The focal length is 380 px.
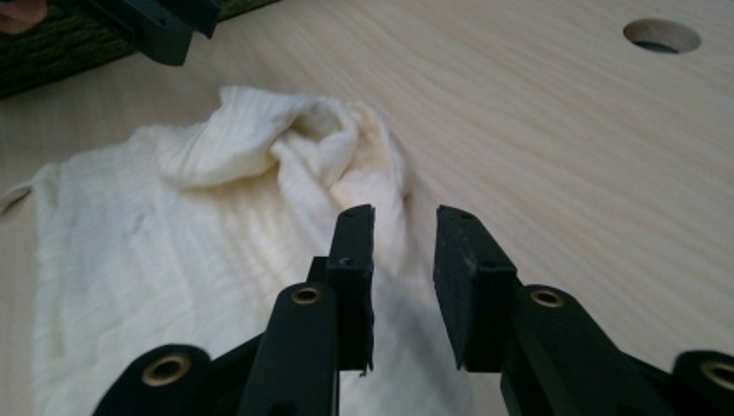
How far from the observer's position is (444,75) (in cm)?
26.3

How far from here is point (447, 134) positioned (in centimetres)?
22.8

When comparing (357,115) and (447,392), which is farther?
(357,115)

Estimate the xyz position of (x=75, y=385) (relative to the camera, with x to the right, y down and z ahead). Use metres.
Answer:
(-0.122, 0.074, 0.156)

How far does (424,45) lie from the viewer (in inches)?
11.33

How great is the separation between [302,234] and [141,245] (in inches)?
3.39

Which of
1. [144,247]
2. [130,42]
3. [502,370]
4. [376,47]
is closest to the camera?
[502,370]

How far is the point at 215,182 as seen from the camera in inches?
8.23

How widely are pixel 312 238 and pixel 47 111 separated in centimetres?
24.9

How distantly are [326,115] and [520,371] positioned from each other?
0.181m

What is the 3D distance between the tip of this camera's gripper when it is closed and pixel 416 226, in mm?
79

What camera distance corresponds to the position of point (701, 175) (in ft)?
0.637

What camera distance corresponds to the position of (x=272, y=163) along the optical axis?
0.693 feet

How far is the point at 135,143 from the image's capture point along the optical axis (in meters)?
0.246

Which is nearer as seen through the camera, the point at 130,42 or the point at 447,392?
the point at 447,392

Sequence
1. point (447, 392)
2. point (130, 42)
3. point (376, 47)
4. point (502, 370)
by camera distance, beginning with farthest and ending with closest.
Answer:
1. point (376, 47)
2. point (130, 42)
3. point (447, 392)
4. point (502, 370)

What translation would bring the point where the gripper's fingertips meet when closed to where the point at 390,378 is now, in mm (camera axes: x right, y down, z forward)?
(1, 61, 35)

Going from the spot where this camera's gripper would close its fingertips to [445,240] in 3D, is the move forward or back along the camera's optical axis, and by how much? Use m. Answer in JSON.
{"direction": "back", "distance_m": 0.022}

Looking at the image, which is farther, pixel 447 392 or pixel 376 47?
pixel 376 47

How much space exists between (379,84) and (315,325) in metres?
0.227

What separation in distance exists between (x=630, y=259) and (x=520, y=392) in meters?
0.142

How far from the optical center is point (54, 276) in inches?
7.48

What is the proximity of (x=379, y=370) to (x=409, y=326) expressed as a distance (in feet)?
0.070

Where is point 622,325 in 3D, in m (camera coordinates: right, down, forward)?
(0.105, 0.048, 0.153)

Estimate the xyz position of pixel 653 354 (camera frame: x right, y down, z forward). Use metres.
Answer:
(0.112, 0.057, 0.145)

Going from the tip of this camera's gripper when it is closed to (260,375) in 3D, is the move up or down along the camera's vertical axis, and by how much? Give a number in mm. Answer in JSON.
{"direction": "down", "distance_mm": 17}

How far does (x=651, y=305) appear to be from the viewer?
0.513ft
